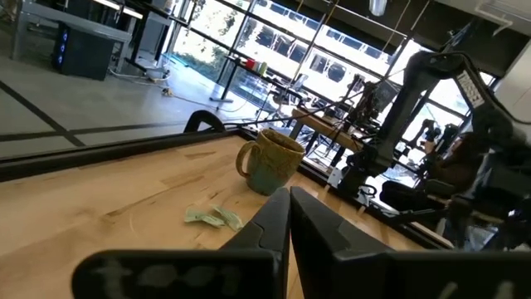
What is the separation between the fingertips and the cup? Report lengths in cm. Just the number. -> 38.9
